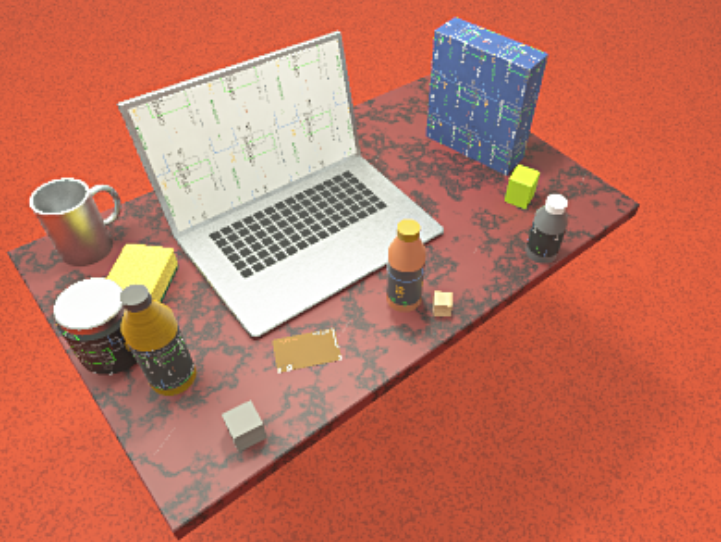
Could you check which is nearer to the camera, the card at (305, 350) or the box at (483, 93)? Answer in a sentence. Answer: From the camera's viewpoint, the closer of the card at (305, 350) and the box at (483, 93) is the card.
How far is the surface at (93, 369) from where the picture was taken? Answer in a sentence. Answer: Looking through the camera, the surface at (93, 369) is about 31.3 inches away.
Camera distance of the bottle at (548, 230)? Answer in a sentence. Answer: In camera coordinates, the bottle at (548, 230) has a depth of 34.4 inches.
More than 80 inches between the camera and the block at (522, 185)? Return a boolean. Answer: false
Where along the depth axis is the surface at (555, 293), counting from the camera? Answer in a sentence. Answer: Along the camera's viewing axis, the surface at (555, 293) is 67.5 inches out.
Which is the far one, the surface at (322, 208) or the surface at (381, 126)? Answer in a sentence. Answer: Looking at the surface at (322, 208) and the surface at (381, 126), the one further back is the surface at (381, 126).
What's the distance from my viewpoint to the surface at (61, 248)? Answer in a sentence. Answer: From where the picture was taken, the surface at (61, 248) is about 35.8 inches away.
